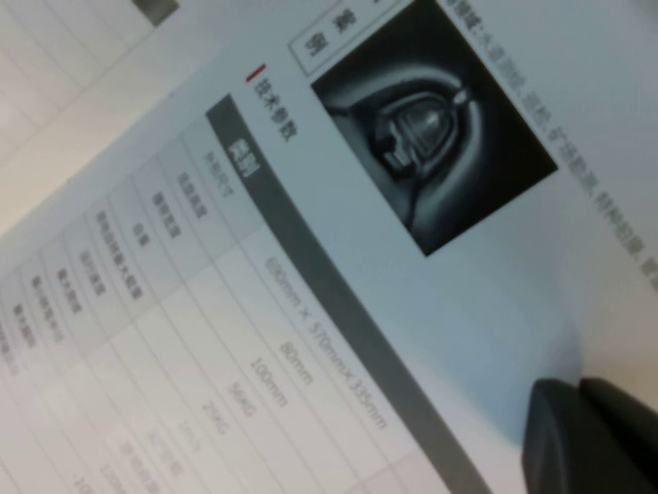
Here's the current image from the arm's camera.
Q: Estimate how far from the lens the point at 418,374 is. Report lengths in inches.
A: 4.8
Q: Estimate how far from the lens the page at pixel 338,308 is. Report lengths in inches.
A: 5.0
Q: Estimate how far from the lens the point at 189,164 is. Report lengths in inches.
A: 5.5
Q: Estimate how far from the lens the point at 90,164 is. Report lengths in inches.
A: 5.9
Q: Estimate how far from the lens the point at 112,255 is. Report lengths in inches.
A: 5.7
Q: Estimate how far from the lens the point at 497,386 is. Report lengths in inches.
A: 4.6
